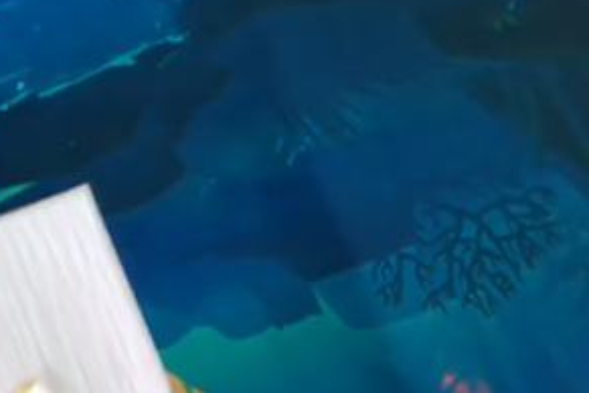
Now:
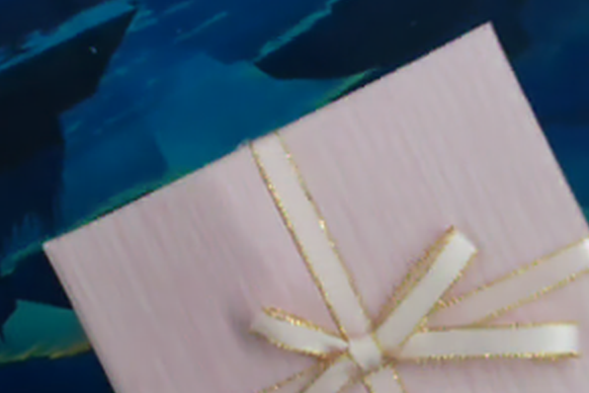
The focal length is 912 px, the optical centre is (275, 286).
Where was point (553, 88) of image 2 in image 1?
[206, 220]
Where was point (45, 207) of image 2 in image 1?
out of view
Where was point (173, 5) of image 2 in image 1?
out of view
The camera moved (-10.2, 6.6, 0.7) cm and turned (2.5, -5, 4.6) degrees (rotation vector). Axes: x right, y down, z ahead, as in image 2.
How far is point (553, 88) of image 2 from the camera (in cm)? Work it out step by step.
Match in image 1: (206, 220)
Lens distortion: small
Without the rotation = (206, 220) rotated by (-2.5, 5, -4.6) degrees = (282, 263)
Parallax in x = 282 − 553 = -271 px
Pixels from centre = 282 − 275 = 7 px
Depth = (focal length × move right − pixels from centre × move ahead) ÷ parallax = (912 × (-10.2) − 7 × 0.7) ÷ (-271) = (-9302.4 − 4.9) ÷ (-271) = -9307.3 ÷ (-271) = 34.3 cm
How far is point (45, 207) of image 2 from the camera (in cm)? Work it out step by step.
Match in image 1: out of view, so can't triangulate
Estimated depth ≈ 35.1 cm
